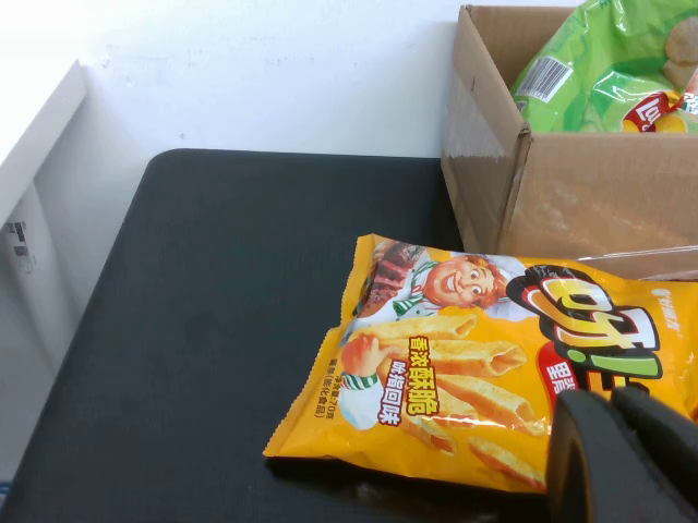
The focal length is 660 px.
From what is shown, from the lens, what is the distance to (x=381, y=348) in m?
0.380

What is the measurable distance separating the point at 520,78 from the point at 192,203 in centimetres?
28.9

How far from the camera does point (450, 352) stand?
1.192ft

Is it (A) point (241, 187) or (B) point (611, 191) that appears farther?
(A) point (241, 187)

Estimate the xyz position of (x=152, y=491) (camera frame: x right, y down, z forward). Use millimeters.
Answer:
(-105, 122, 363)

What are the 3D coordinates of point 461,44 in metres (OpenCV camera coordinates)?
(0.095, -0.184, 0.537)

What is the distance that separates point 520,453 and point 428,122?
37.8 centimetres

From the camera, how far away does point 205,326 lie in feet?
1.514

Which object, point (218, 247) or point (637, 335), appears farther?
point (218, 247)

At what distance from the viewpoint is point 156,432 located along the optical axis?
39.3cm

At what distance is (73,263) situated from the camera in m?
0.737

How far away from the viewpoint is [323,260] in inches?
20.53

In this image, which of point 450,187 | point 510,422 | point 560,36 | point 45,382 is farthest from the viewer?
point 45,382

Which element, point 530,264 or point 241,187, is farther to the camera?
point 241,187

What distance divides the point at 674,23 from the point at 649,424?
41.2 cm

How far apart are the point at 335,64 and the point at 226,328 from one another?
271mm

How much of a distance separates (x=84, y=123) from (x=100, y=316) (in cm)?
24.5

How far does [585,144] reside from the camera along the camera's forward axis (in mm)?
382

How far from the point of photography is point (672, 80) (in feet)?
1.489

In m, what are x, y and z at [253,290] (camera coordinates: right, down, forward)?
(-0.068, 0.015, 0.492)

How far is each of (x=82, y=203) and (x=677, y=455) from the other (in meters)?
0.681

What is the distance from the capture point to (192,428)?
0.396 m

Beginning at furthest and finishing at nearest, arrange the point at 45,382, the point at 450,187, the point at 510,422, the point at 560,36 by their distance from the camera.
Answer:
the point at 45,382, the point at 450,187, the point at 560,36, the point at 510,422
